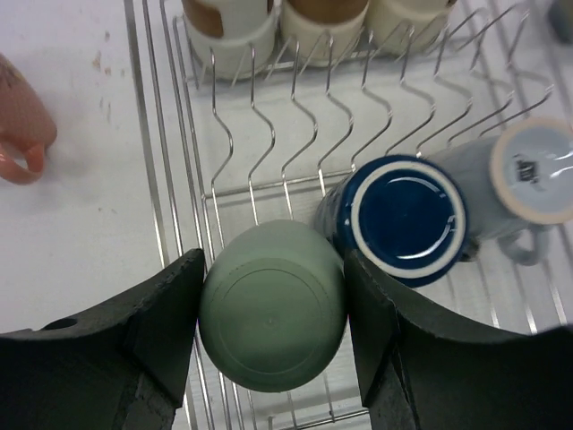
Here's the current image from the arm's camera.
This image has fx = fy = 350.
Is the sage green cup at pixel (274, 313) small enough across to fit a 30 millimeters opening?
No
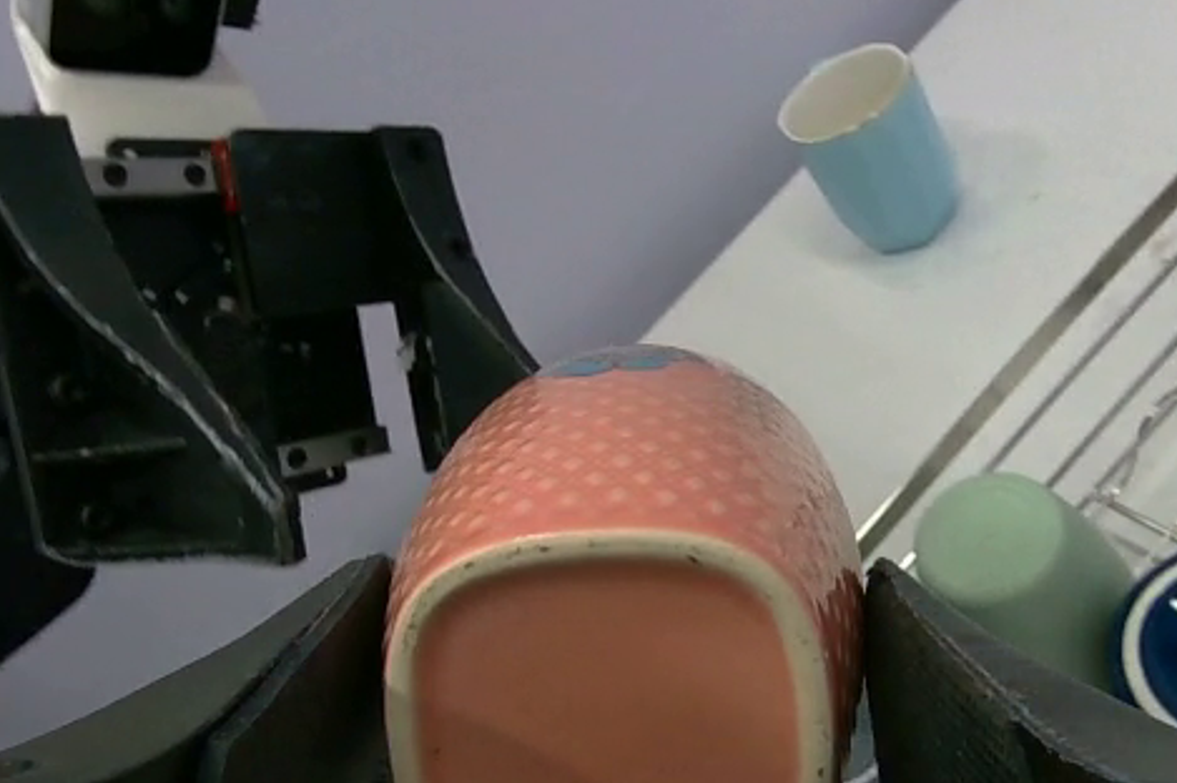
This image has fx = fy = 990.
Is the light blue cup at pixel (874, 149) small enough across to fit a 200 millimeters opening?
Yes
